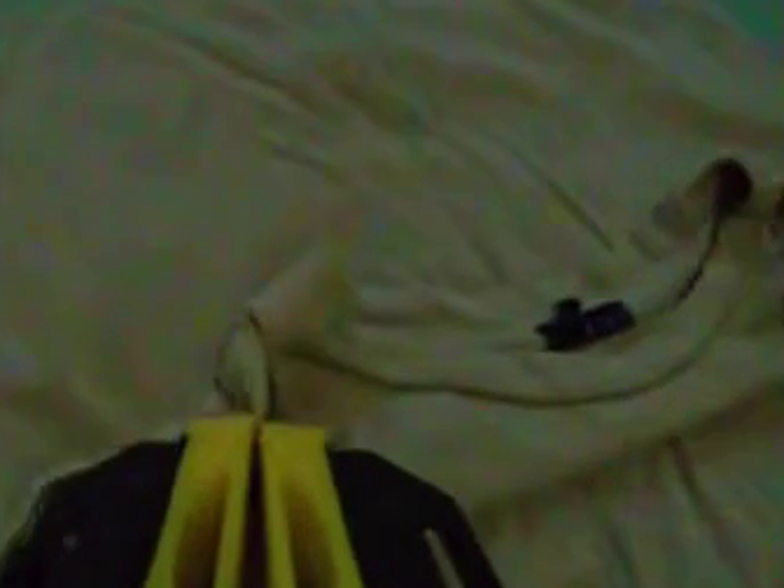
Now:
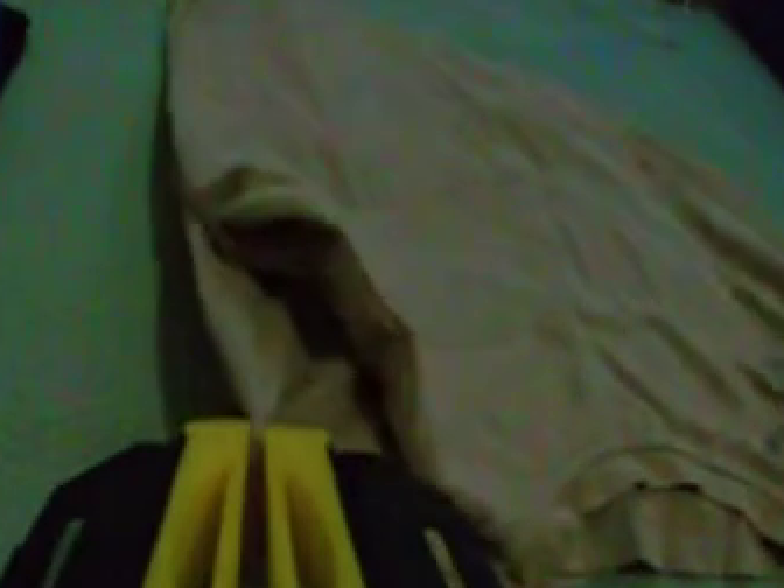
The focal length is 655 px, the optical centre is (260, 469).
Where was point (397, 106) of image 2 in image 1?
[148, 160]
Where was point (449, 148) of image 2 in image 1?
[248, 192]
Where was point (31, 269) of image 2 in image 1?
out of view
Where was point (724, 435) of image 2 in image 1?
[761, 454]
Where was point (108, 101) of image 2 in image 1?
out of view
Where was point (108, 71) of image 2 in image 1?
out of view
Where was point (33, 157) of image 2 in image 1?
out of view
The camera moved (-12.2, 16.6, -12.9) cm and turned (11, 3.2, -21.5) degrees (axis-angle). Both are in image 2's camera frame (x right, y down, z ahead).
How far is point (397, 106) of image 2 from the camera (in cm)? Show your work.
Match in image 1: (148, 160)
Lens distortion: too large to triangulate
Estimated depth ≈ 43.1 cm
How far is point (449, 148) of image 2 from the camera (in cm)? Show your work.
Match in image 1: (248, 192)
Lens distortion: too large to triangulate
Estimated depth ≈ 43.3 cm
